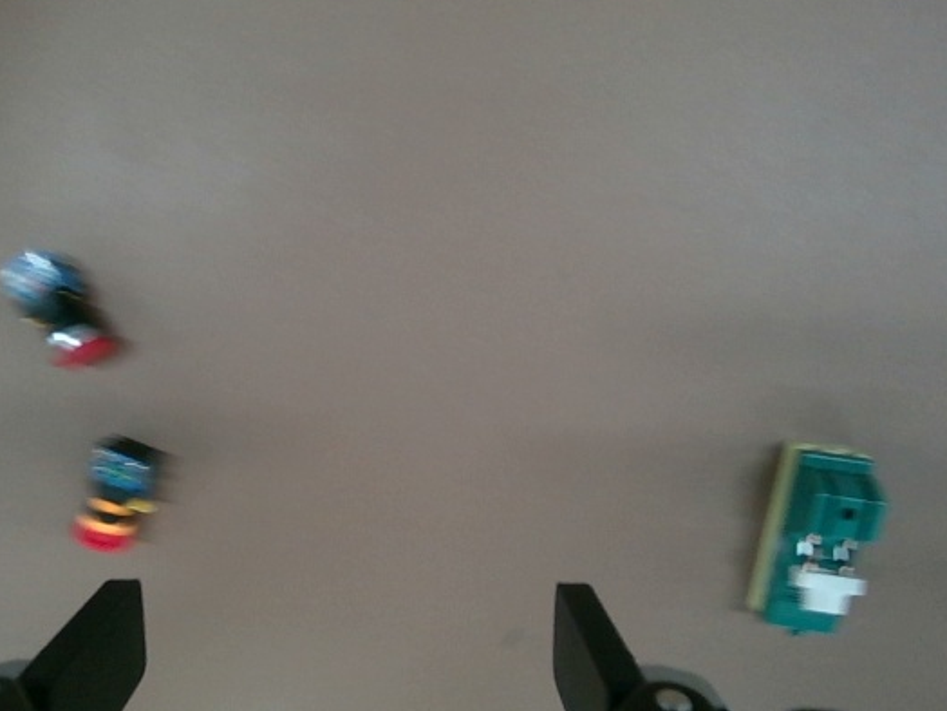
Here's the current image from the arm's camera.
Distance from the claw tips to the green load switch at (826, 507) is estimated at 15in.
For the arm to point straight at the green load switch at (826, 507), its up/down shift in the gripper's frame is 2in down.
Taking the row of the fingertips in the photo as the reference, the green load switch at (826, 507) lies above it.
